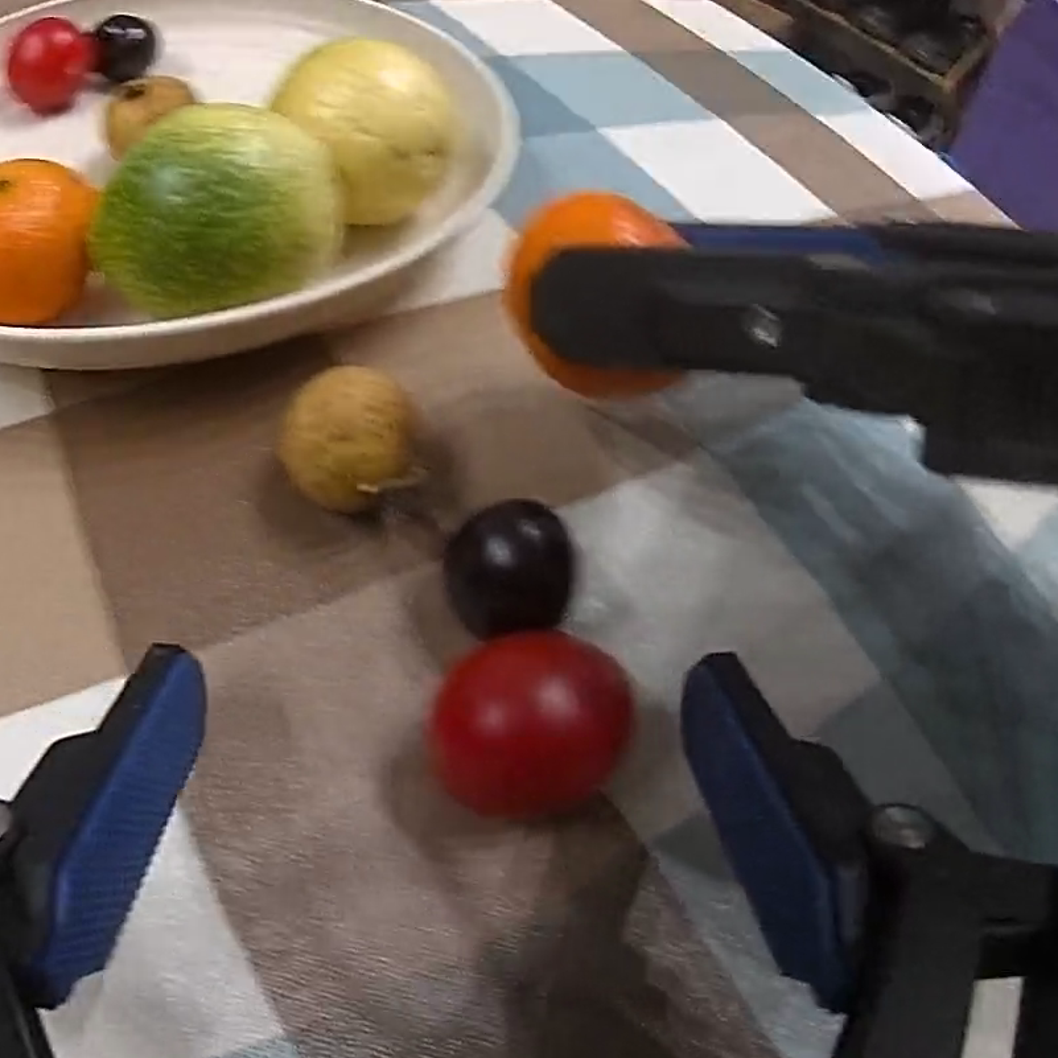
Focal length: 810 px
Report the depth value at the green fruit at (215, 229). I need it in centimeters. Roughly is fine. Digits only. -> 19
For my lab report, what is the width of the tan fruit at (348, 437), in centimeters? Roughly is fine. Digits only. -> 3
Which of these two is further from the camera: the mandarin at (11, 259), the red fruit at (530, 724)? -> mandarin
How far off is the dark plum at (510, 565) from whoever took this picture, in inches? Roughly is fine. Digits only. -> 6
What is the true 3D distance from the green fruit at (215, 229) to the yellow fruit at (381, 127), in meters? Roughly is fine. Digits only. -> 0.06
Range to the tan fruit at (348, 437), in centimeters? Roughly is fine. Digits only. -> 18
